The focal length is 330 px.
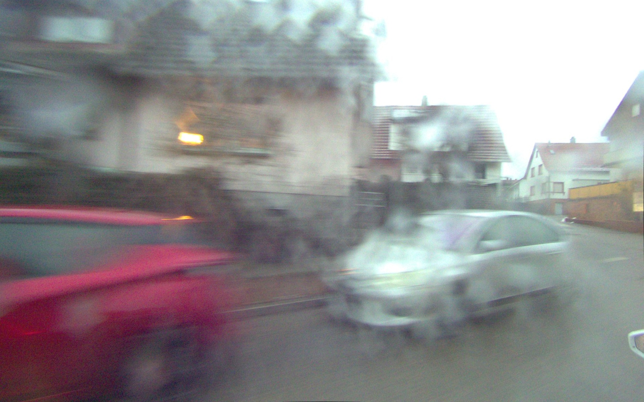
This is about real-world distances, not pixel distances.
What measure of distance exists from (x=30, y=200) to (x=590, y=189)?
110 ft

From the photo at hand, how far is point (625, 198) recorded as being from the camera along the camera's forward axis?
19.1 m

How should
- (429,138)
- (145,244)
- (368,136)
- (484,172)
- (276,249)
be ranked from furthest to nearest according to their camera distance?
(484,172), (368,136), (429,138), (276,249), (145,244)

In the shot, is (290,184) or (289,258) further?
(290,184)

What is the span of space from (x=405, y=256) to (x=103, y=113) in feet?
26.7

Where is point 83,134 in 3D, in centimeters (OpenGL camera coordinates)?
(-594, 163, -815)

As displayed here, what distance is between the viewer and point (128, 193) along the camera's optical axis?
5.26 metres

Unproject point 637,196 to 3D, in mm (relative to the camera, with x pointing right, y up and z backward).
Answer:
(17783, 398, -18740)

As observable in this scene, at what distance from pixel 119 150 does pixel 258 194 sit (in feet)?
11.8

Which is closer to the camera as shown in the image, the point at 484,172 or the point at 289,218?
the point at 289,218

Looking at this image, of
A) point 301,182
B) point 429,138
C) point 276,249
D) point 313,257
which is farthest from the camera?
point 429,138

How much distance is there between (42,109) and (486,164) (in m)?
22.9

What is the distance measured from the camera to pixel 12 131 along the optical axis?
23.3 ft

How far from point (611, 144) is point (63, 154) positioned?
37644 mm

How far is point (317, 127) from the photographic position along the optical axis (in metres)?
7.92

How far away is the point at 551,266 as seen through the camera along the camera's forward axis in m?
4.91

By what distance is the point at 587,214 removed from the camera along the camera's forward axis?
26.5m

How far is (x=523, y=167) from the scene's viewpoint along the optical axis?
2000 inches

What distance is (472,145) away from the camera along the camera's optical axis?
40.0 ft

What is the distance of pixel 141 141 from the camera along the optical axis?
8128 mm

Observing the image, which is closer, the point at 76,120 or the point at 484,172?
the point at 76,120

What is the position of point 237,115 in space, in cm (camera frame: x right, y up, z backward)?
(-149, 145, -566)

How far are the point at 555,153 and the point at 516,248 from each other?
51.2m
